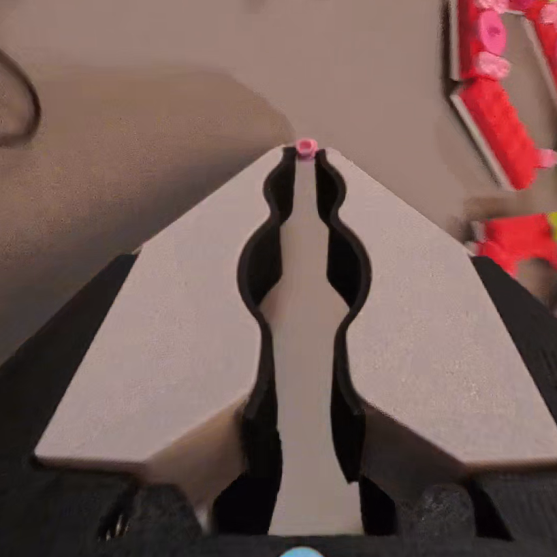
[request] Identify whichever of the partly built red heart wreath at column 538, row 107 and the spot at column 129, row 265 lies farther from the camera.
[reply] It's the partly built red heart wreath at column 538, row 107.
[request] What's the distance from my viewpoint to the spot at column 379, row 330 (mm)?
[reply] Estimated at 83 mm.
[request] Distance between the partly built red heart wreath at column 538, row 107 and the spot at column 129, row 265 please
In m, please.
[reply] It comes to 0.205 m.
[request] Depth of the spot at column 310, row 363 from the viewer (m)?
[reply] Approximately 0.170 m.
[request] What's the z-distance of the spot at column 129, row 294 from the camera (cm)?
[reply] 9.1 cm from the camera.
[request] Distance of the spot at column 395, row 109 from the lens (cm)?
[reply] The depth is 18.1 cm.
